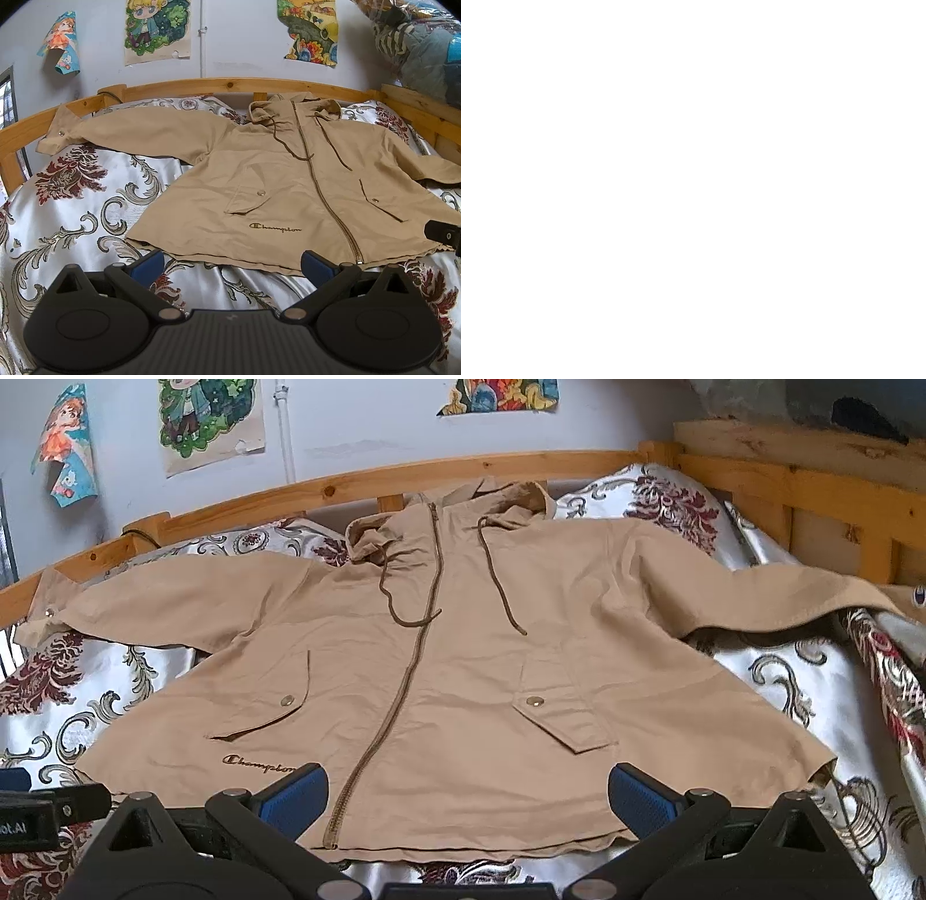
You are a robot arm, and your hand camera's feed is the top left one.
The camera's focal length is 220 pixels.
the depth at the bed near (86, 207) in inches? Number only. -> 9.8
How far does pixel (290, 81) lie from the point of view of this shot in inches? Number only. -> 26.2
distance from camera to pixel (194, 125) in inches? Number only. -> 20.6
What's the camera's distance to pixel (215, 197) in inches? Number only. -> 14.0
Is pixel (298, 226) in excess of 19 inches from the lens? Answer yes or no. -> no
